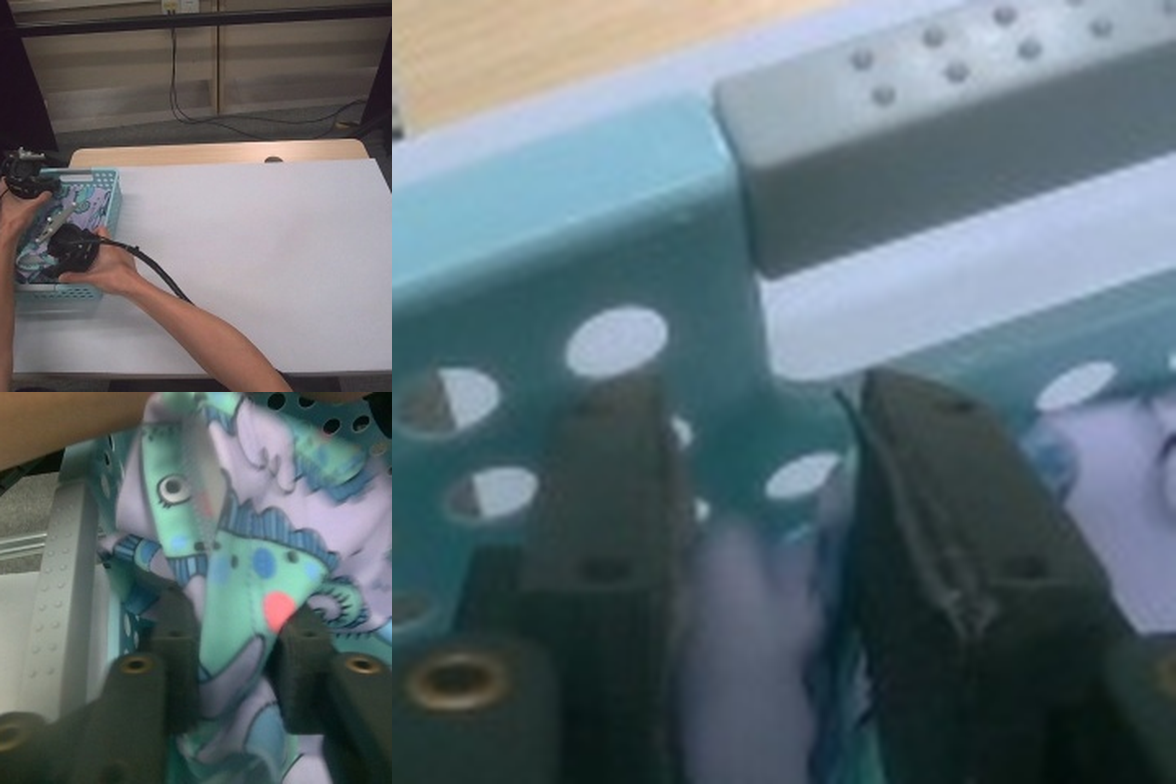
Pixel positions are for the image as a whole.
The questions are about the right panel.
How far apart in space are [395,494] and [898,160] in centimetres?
4.9

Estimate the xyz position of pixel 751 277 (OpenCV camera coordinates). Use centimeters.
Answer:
(-0.3, -0.9, 10.1)

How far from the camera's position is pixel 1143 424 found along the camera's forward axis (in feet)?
0.423

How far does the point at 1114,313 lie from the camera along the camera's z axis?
5.05 inches

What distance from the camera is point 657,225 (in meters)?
0.099

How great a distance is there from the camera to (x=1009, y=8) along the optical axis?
0.342 ft

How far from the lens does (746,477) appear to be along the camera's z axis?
114mm

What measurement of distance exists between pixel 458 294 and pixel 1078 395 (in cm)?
6.2

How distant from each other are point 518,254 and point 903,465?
3.3 centimetres

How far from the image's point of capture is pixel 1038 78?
0.101m

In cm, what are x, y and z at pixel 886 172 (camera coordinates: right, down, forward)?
(0.8, -1.8, 10.3)

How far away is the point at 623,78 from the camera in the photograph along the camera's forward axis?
0.684 feet

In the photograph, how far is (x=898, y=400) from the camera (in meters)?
0.101

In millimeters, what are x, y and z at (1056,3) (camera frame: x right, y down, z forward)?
(21, -31, 104)

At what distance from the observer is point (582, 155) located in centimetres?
9.9
